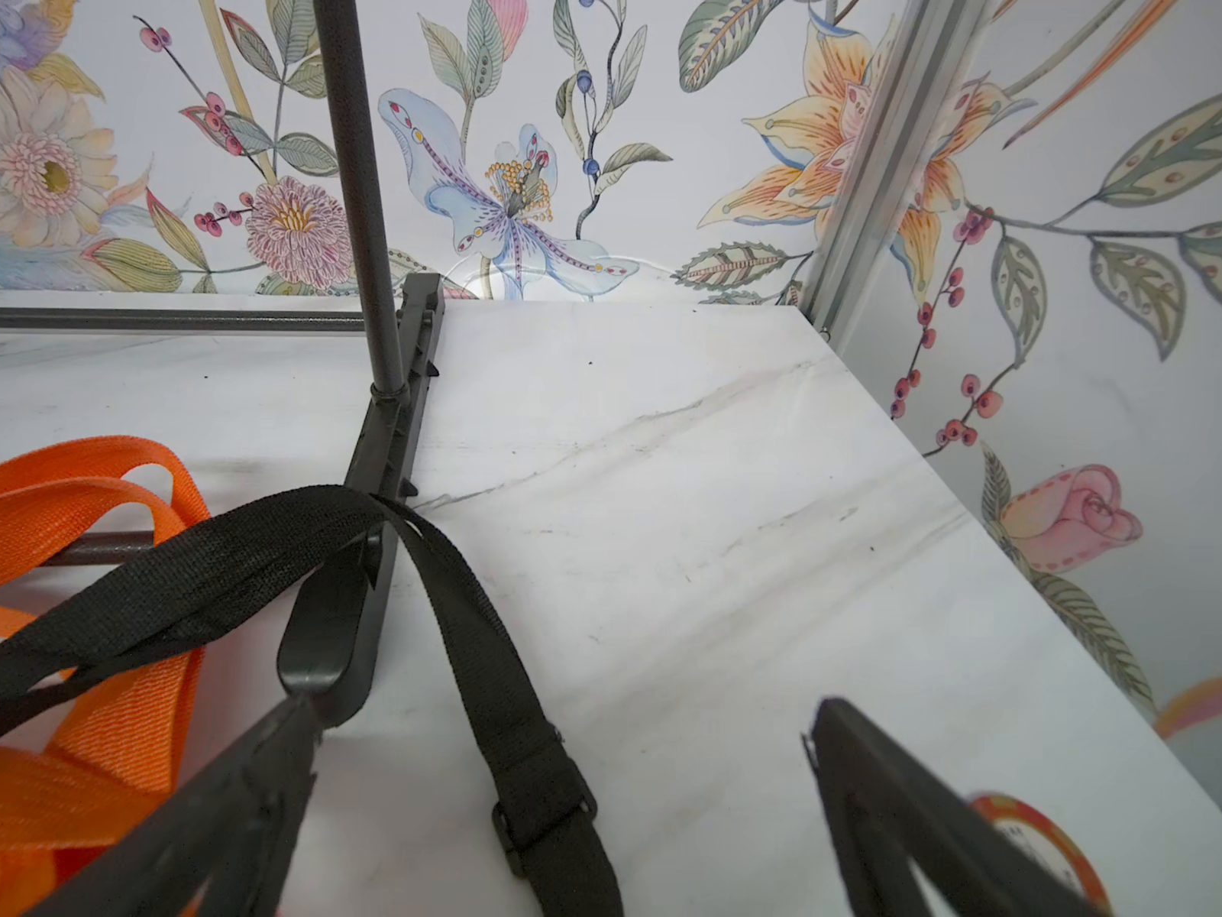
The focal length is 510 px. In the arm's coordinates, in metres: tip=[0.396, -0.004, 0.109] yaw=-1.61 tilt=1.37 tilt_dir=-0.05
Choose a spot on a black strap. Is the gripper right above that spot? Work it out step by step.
Black strap: at (480, 675)
Spot straight below the gripper: (545, 884)
Gap right in the picture: about -0.025 m
Gap up in the picture: about 0.054 m
Picture right, in the arm's axes = (cos(yaw), sin(yaw)) = (cos(-1.61), sin(-1.61)) = (-0.039, -0.999)
Picture up, in the arm's axes = (-sin(yaw), cos(yaw)) = (0.999, -0.039)
Move = gap right * picture right + gap up * picture up = -0.025 * (-0.039, -0.999) + 0.054 * (0.999, -0.039) = (0.055, 0.023) m
Goal = tip + move = (0.396, -0.004) + (0.055, 0.023) = (0.451, 0.019) m
Length of the move = sqrt(0.055^2 + 0.023^2) = 0.060 m
Lined up (within 0.02 m)? 0.060 >= 0.02, so no
